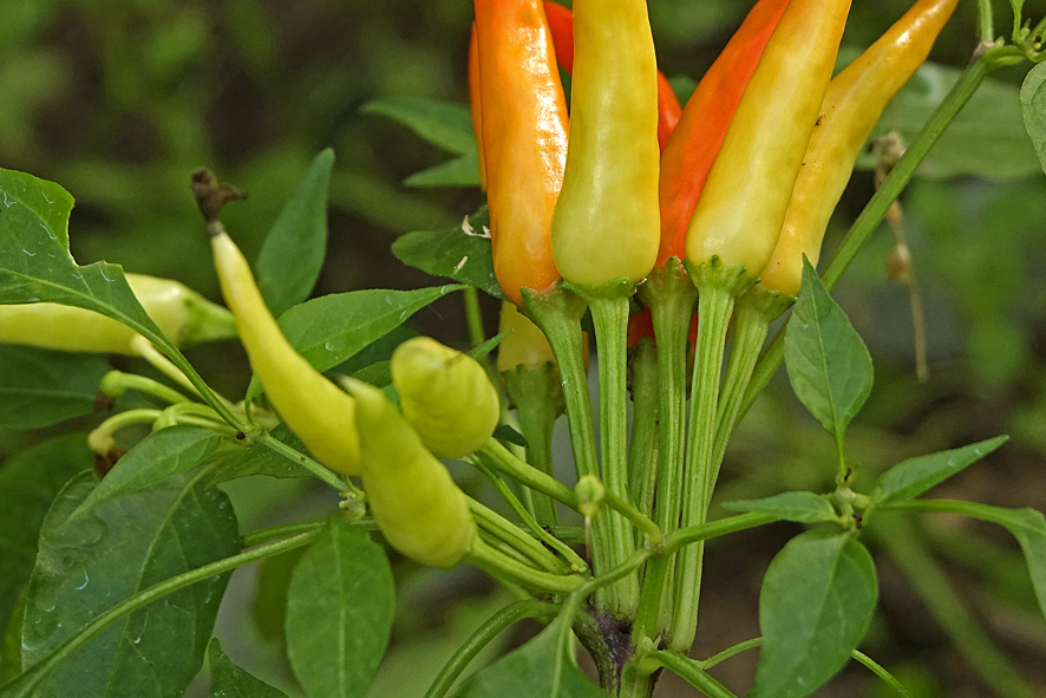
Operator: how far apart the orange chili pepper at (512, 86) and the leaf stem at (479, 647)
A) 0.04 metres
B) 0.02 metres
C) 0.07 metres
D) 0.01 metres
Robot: C)
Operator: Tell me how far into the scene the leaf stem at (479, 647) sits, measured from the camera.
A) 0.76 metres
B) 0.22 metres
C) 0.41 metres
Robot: B)
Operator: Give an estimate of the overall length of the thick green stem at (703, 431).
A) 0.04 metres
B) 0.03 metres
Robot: A)
